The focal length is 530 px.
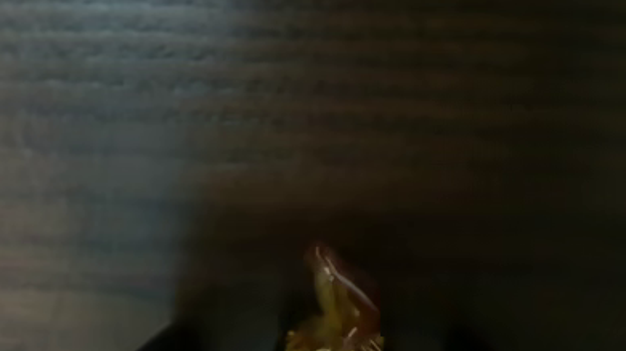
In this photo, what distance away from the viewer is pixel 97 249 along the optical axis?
87 millimetres

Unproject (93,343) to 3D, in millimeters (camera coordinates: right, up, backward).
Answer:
(-39, -30, -96)

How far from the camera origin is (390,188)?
0.263ft

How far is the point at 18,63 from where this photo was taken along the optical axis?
7.4 centimetres

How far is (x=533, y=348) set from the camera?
9.3 centimetres

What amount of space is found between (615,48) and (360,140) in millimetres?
37

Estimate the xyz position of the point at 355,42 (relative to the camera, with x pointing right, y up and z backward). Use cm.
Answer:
(0.6, 1.8, -7.1)

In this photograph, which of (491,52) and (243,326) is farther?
(243,326)

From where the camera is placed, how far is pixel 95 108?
3.00 inches

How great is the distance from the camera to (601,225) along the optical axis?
0.268ft

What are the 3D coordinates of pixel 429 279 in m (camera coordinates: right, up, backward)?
(0.019, -0.017, -0.087)

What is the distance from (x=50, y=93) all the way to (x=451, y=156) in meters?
0.059

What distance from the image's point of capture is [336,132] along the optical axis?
0.251 feet

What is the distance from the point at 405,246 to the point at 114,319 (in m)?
0.052

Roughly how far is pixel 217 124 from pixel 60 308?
46mm

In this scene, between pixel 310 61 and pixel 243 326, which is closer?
pixel 310 61

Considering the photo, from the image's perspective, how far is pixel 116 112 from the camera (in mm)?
76

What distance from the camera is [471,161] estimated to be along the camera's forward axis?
78 mm
